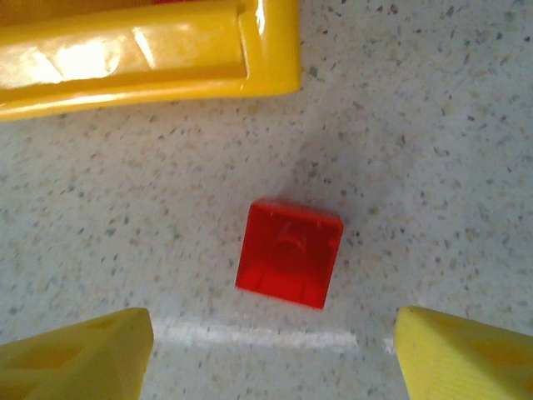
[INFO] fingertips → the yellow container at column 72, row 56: 9.7 cm
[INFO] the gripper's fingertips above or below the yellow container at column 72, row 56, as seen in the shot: below
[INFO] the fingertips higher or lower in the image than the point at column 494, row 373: higher
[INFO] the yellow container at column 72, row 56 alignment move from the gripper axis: left by 5.8 cm, then up by 6.9 cm
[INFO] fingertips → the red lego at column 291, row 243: 2.9 cm
